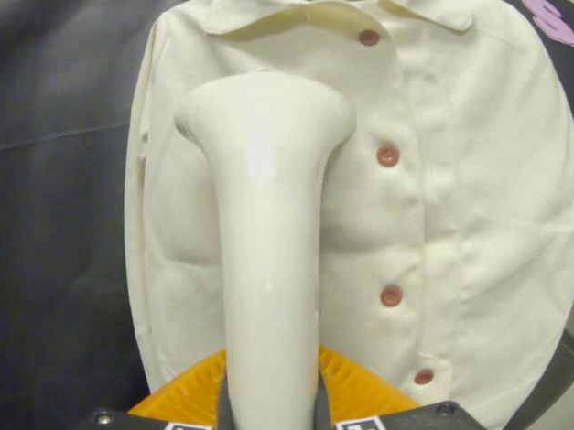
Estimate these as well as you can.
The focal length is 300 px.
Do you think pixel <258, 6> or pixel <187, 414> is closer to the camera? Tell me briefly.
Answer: Pixel <187, 414>, it seems.
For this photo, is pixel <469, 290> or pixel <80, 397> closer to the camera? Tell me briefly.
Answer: Pixel <469, 290> sits closer.
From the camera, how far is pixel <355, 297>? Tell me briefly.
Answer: About 7.3 inches from the camera.
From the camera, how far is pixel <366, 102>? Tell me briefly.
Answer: 7.1 inches, roughly.
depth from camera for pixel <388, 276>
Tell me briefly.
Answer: Approximately 7.1 inches.
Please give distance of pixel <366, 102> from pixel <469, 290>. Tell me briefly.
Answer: I get 6.3 inches.
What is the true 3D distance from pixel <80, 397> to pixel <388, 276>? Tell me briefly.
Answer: My estimate is 17.5 inches.
